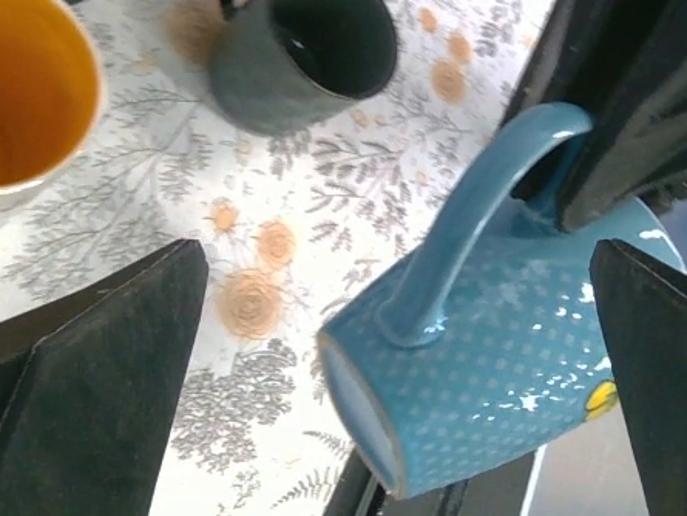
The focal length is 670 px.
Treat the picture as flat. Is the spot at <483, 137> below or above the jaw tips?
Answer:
Above
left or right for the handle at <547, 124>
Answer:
Right
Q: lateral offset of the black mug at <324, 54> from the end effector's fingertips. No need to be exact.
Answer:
Left 0.06 m
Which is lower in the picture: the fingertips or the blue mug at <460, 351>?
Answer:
The blue mug at <460, 351>
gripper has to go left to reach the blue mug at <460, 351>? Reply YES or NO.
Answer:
NO
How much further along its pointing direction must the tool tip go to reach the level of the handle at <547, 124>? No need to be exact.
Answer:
0.04 m
